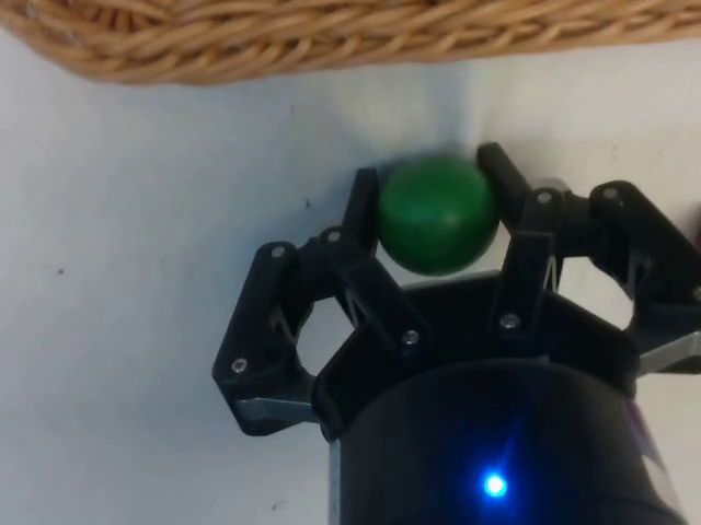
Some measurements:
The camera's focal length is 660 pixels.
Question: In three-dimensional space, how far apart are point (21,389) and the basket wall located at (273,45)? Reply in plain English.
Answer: In the real scene, point (21,389) and the basket wall located at (273,45) are separated by 27.2 centimetres, point to point.

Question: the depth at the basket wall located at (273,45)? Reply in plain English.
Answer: Seen from the camera, the basket wall located at (273,45) lies at a depth of 15.7 centimetres.

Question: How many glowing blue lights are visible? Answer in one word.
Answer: One

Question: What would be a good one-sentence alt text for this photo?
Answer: A black robot gripper holds a round green object above a white surface beside a wicker basket.

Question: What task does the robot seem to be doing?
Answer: Grasping a round green object

